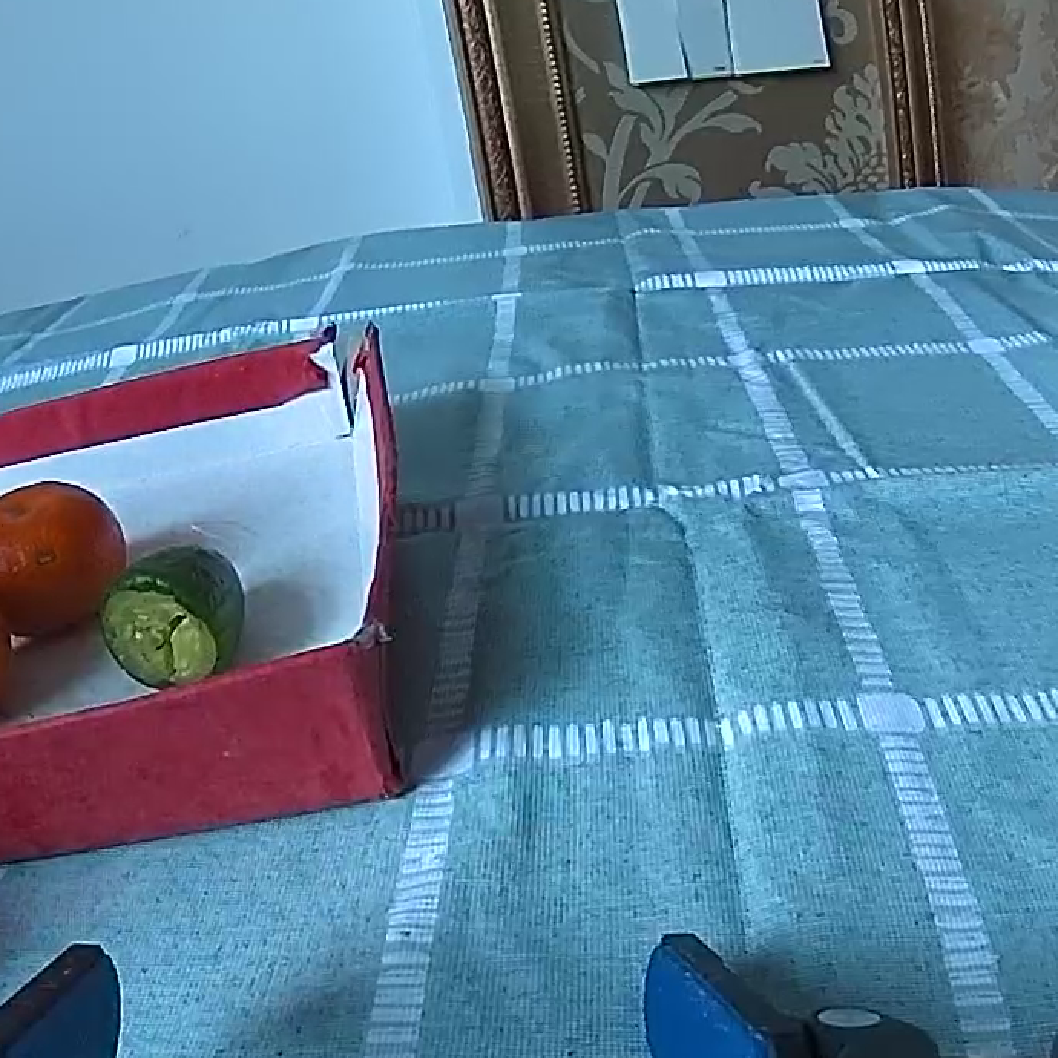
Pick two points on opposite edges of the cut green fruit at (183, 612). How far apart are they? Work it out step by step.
Physical span ~ 3.3 cm
Endpoints: (109, 648), (241, 585)
Apparent span = sqrt((241 - 109)**2 + (648 - 585)**2) = 146 px
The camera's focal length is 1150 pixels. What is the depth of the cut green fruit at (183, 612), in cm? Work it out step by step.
Depth = focal length * physical span / apparent span = 1150 * 3.3 / 146 = 26.0 cm
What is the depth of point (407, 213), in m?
0.884
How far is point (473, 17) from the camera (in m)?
0.728
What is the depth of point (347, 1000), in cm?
17.6
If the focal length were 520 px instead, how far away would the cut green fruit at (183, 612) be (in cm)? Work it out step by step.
Depth = focal length * physical span / apparent span = 520 * 3.3 / 146 = 11.8 cm
